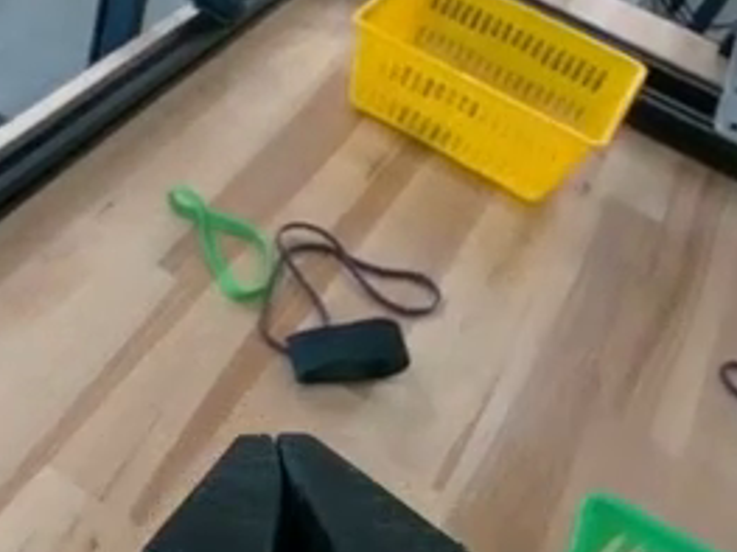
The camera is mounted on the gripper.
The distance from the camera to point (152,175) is 45.4cm.
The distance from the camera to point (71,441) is 33.4cm.
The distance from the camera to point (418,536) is 7.9cm.
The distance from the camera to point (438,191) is 52.5cm.
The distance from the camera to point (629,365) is 47.6cm.
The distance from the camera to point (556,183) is 53.2cm.
